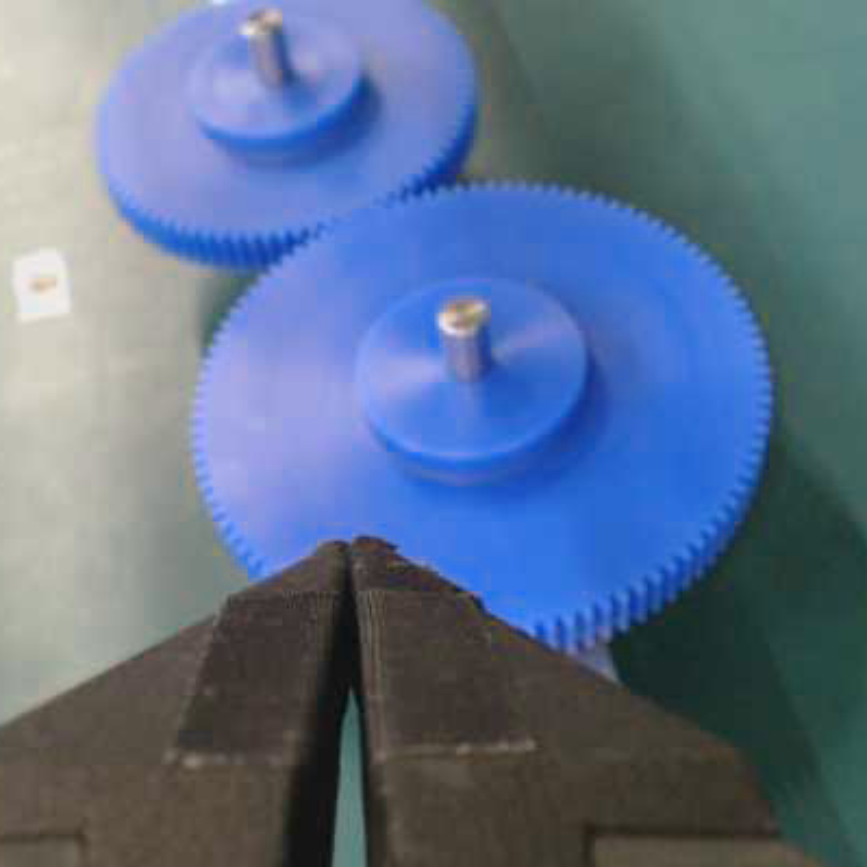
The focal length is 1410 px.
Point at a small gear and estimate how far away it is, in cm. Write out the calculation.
Location: (259, 120)
Opposite edges: (98, 133), (472, 133)
Size in the image = 472 - 98 = 374 px
True size ~ 11.7 cm
Distance = focal length * true size / size in the image = 1410 * 11.7 / 374 = 44.1 cm
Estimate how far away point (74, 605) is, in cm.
41.2
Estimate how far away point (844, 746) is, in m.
0.353
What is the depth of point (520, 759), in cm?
9.3
